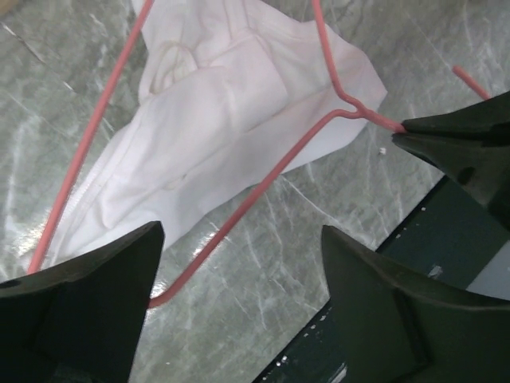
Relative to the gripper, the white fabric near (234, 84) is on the left.
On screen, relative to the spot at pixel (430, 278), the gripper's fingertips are higher.
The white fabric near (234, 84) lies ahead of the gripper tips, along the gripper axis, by 5.8 in.
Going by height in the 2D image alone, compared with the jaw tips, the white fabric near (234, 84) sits higher.
